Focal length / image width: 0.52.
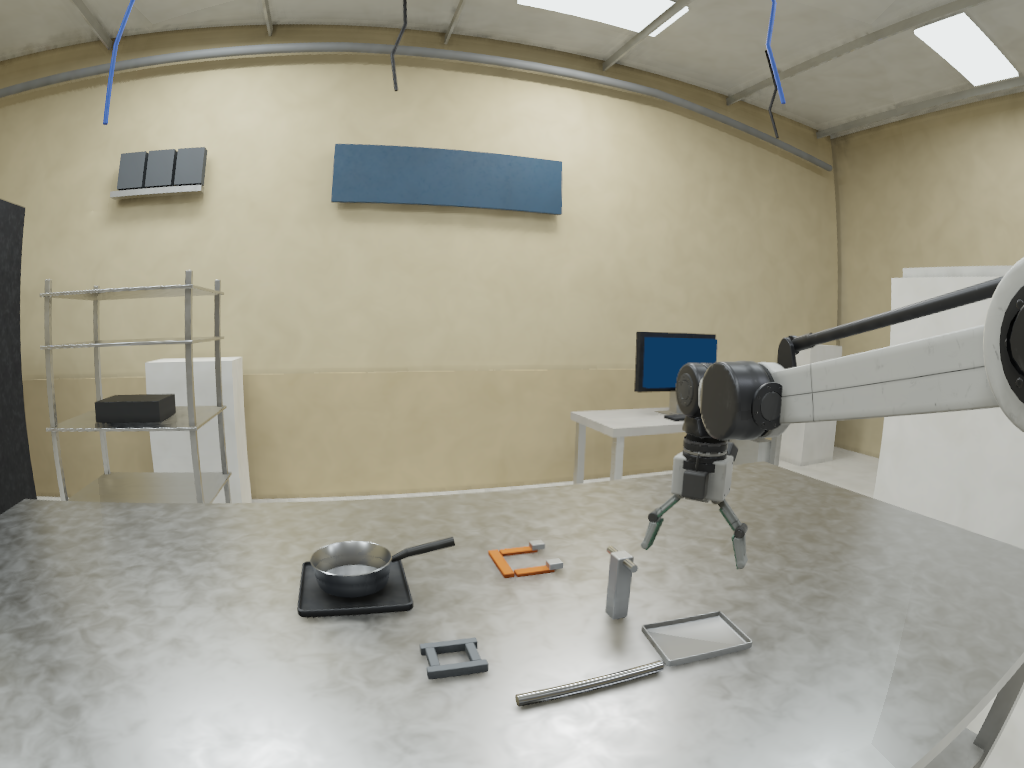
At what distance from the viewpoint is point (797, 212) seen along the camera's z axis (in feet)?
18.303

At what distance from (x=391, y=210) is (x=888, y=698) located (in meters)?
4.408

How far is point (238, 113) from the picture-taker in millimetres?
3684

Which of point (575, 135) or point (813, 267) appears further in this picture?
point (813, 267)

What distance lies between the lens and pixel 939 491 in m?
2.371

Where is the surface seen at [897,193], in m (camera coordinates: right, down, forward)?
(4.637, -2.291, 4.941)

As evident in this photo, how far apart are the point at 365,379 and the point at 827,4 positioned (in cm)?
494.9

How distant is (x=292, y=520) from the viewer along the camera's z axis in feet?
4.765

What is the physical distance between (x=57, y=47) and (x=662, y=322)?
664.6 centimetres

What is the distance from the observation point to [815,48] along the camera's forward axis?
368.6 centimetres

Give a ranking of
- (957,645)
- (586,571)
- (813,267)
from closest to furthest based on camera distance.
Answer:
(957,645), (586,571), (813,267)

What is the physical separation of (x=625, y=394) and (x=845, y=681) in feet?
14.287

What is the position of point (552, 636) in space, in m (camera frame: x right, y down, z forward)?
(0.077, 0.477, 0.927)

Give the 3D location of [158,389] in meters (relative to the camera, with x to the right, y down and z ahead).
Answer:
(-2.580, 0.040, 3.293)

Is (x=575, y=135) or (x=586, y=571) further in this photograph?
(x=575, y=135)

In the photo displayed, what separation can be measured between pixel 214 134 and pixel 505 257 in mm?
2789

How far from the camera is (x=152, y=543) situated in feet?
3.834

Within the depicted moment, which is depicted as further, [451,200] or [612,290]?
[612,290]

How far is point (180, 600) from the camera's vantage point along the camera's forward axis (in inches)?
36.32

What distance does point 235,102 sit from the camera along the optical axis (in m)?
3.659

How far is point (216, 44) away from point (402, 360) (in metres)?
3.375

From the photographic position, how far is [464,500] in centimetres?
171.7

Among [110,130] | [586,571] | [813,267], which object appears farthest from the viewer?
[813,267]
